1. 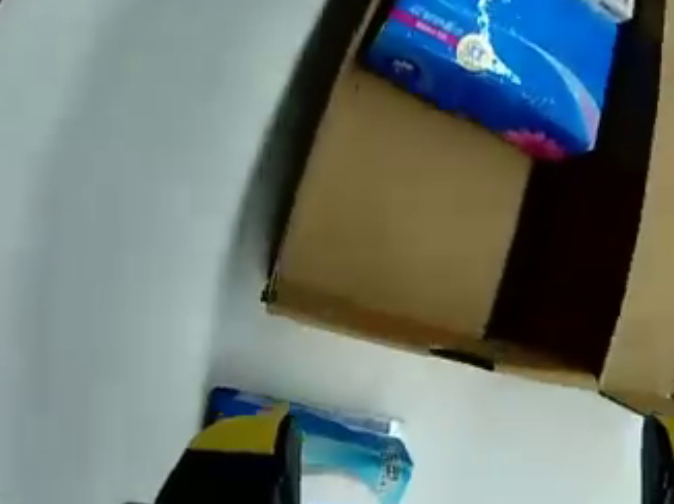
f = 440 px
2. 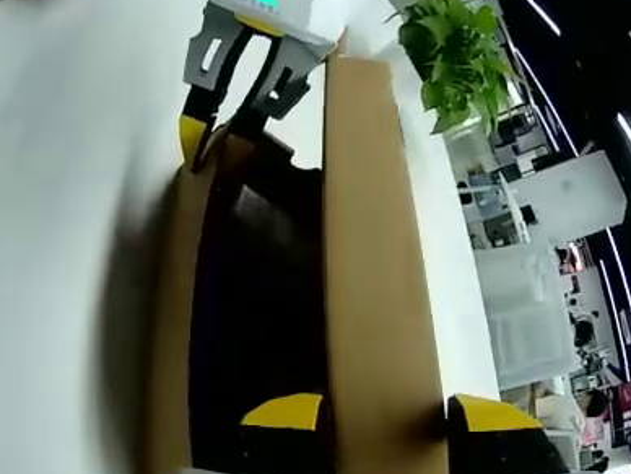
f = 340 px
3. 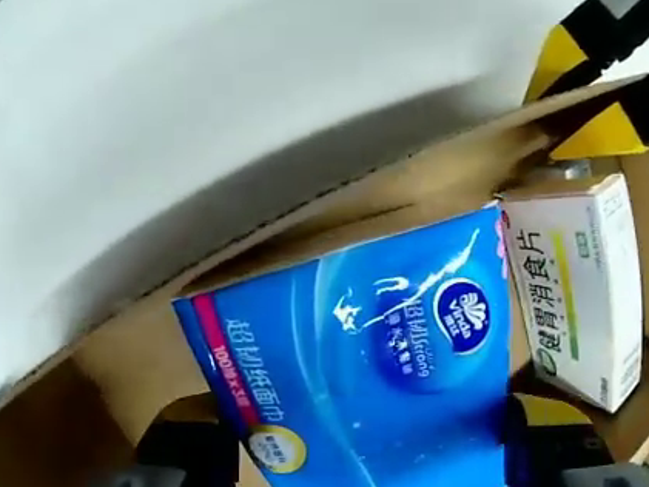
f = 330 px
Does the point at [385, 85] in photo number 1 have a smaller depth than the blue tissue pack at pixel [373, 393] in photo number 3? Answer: No
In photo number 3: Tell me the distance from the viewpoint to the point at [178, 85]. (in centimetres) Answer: 12.4 centimeters
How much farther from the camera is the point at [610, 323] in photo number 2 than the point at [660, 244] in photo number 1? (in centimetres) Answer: 343.2 centimeters
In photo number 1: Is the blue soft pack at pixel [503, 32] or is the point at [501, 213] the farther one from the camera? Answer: The point at [501, 213]
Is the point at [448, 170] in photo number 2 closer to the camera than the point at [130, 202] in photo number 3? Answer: No
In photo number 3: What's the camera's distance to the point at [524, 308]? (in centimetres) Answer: 14.9 centimeters
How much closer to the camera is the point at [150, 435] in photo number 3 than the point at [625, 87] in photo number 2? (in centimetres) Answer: 235.9 centimeters
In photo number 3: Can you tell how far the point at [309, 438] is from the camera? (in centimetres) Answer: 7.7 centimeters
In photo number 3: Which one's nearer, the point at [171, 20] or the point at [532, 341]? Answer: The point at [171, 20]
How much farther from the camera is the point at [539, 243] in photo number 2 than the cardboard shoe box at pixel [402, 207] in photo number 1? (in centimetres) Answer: 70.0 centimeters
